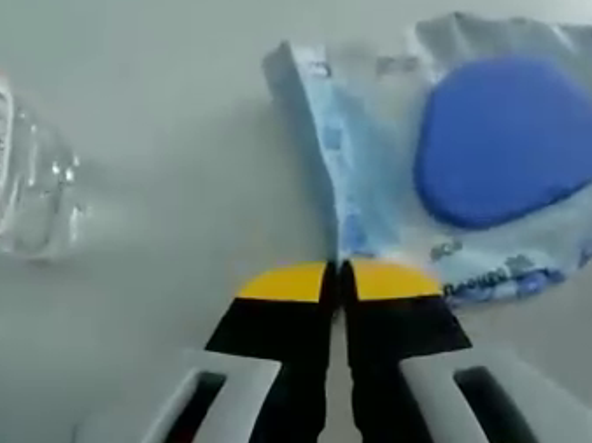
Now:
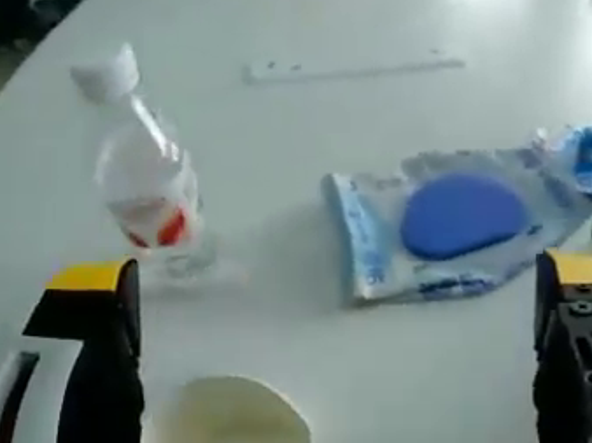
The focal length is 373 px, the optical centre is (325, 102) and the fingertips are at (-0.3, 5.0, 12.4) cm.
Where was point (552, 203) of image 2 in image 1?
out of view
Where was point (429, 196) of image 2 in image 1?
[464, 96]
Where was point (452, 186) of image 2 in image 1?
[501, 78]
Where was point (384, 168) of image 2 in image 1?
[388, 36]
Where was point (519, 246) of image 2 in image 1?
out of view
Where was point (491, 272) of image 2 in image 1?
[558, 254]
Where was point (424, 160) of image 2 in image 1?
[457, 24]
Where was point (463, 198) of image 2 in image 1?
[517, 104]
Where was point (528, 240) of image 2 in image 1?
out of view
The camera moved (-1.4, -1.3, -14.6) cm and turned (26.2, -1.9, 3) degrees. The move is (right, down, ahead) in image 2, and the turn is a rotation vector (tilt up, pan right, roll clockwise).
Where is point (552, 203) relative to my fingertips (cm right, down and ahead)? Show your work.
In image 1: out of view, so can't triangulate
Depth ≈ 27.2 cm
Right of the camera ≈ 19.7 cm
Down from the camera ≈ 8.8 cm
Offset = (right, down, depth) − fingertips = (19.7, 8.8, 27.2) − (-0.3, 5.0, 12.4) = (20.0, 3.8, 14.8) cm
If I closed now, would that point be between the fingertips? no
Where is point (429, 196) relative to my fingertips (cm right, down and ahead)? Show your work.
In image 1: (464, 96)
Lens distortion: too large to triangulate
Depth ≈ 28.8 cm
Right of the camera ≈ 8.5 cm
Down from the camera ≈ 7.7 cm
Offset = (right, down, depth) − fingertips = (8.5, 7.7, 28.8) − (-0.3, 5.0, 12.4) = (8.8, 2.7, 16.4) cm
If I closed now, would that point be between the fingertips? no
